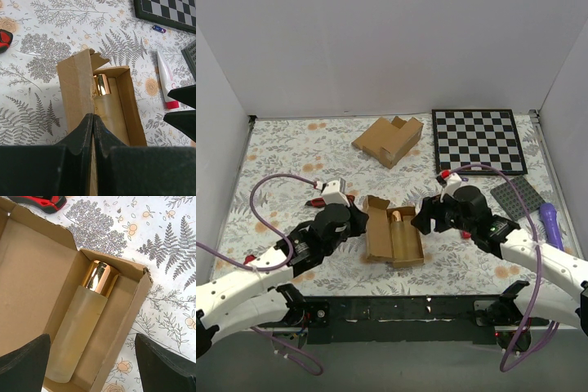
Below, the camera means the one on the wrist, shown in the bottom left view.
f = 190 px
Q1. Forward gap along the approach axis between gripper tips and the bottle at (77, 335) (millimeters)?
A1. Roughly 58mm.

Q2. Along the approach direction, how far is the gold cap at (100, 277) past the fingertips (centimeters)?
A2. Approximately 10.9cm.

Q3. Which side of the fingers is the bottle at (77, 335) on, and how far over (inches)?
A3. 0.8in left, approximately.

